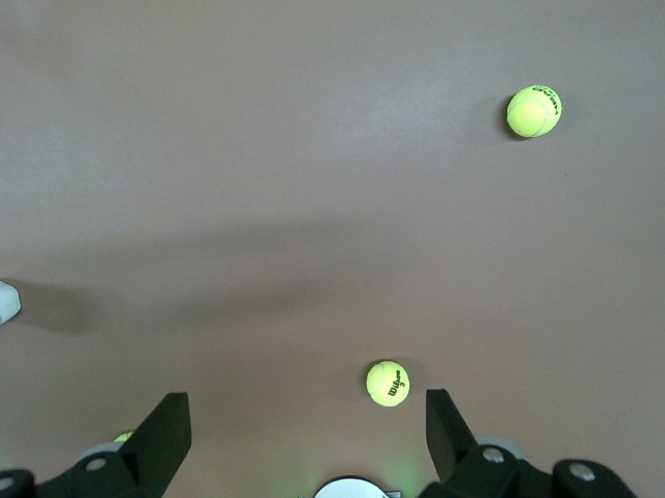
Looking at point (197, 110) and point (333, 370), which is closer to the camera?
point (197, 110)

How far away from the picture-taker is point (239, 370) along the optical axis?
2.219ft

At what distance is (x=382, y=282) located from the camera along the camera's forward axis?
0.631m

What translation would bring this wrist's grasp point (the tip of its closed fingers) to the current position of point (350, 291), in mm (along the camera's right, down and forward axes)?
(35, 4, 473)

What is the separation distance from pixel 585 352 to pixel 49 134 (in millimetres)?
902

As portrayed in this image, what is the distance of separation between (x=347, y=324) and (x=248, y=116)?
1.155 ft

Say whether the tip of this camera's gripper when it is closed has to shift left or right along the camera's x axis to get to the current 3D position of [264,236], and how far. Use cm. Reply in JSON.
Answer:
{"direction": "left", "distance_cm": 9.8}

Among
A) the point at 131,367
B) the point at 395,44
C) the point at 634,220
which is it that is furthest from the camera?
the point at 131,367

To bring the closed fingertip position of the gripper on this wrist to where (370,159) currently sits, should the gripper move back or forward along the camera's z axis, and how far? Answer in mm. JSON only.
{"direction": "forward", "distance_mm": 425}

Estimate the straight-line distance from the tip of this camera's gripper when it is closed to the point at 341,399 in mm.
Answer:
553

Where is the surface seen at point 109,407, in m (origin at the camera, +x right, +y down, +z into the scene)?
(-0.398, 0.277, 0.702)

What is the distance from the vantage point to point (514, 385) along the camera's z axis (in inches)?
26.05

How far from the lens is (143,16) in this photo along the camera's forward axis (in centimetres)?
55.7

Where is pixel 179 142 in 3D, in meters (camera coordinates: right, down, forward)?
(-0.231, -0.161, 0.595)

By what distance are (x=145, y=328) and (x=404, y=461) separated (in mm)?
501

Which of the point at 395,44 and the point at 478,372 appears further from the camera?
the point at 478,372

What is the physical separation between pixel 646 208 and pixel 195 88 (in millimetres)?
683

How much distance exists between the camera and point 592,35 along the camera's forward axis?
1.768 feet

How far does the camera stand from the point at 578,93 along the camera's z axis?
55.6 cm

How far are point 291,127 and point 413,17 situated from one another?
22.3 centimetres

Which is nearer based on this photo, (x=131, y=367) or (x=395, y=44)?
(x=395, y=44)

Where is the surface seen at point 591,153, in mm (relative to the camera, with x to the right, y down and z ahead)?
(369, -141, 574)

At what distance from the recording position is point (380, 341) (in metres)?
0.654

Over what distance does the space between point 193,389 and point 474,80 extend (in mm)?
660

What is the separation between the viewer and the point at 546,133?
0.570 metres

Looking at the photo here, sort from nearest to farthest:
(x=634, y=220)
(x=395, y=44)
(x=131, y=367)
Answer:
(x=395, y=44)
(x=634, y=220)
(x=131, y=367)

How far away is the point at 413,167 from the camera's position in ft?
1.934
